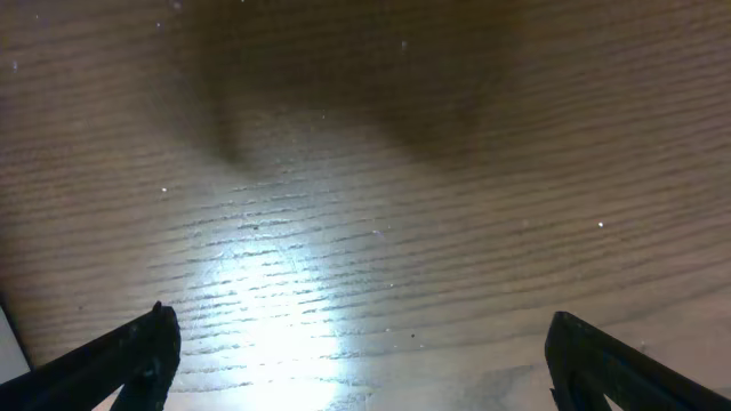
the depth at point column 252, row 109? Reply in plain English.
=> Estimated at 5.4 inches.
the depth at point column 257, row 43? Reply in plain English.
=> Estimated at 5.2 inches.
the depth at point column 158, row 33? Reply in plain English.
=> Estimated at 5.1 inches.
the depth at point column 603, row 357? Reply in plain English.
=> Estimated at 2.9 inches.
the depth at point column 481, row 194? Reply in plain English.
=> Estimated at 6.0 inches.
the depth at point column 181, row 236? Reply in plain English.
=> Estimated at 5.8 inches.
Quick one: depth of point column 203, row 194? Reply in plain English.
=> The camera is 5.7 inches from point column 203, row 194.
